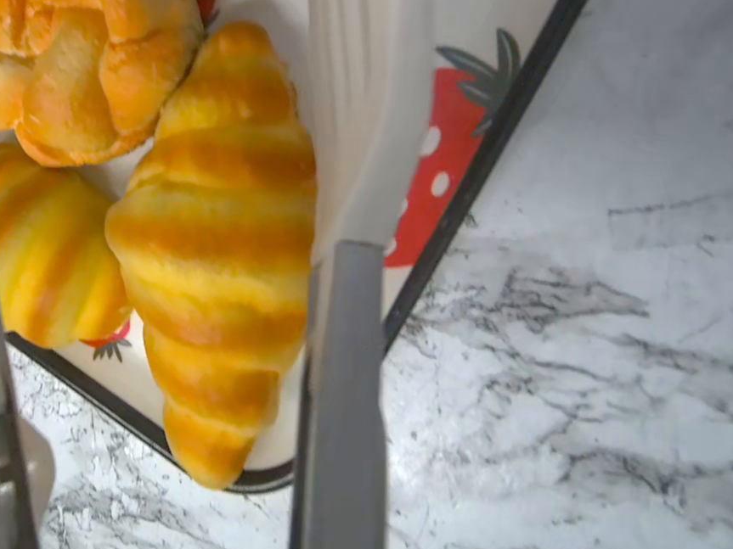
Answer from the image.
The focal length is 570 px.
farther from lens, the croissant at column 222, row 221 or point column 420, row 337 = point column 420, row 337
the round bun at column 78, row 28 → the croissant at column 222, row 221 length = 7.4 centimeters
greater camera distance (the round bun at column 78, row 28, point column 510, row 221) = point column 510, row 221
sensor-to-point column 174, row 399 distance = 18.7 centimeters
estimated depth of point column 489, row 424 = 22.4 centimeters
